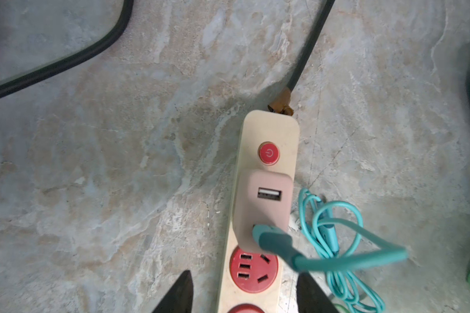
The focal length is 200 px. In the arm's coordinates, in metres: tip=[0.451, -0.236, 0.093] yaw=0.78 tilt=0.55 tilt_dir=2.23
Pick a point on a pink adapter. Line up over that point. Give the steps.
Pink adapter: at (260, 208)
Where the gripper would land: (240, 248)
Gap right in the image ≈ 0.014 m
Gap up in the image ≈ 0.026 m
Image right, in the arm's axes = (cos(yaw), sin(yaw)) = (cos(0.78), sin(0.78)) = (0.711, 0.703)
Image up, in the arm's axes = (-sin(yaw), cos(yaw)) = (-0.703, 0.711)
Move = gap right × image right + gap up × image up = 0.014 × (0.711, 0.703) + 0.026 × (-0.703, 0.711) = (-0.008, 0.028) m
Goal = tip + move = (0.451, -0.236) + (-0.008, 0.028) = (0.443, -0.208) m
Distance to move = √((-0.008)² + 0.028²) = 0.029 m
Lined up already (within 0.02 m)? 0.029 ≥ 0.02, so no
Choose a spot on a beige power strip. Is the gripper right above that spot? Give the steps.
Beige power strip: at (271, 127)
Where the gripper would land: (240, 248)
Gap right in the image ≈ 0.024 m
Gap up in the image ≈ 0.083 m
Image right, in the arm's axes = (cos(yaw), sin(yaw)) = (cos(0.78), sin(0.78)) = (0.711, 0.703)
Image up, in the arm's axes = (-sin(yaw), cos(yaw)) = (-0.703, 0.711)
Move = gap right × image right + gap up × image up = 0.024 × (0.711, 0.703) + 0.083 × (-0.703, 0.711) = (-0.041, 0.076) m
Goal = tip + move = (0.451, -0.236) + (-0.041, 0.076) = (0.410, -0.160) m
Distance to move = √((-0.041)² + 0.076²) = 0.086 m
Lined up (within 0.02 m)? 0.086 ≥ 0.02, so no
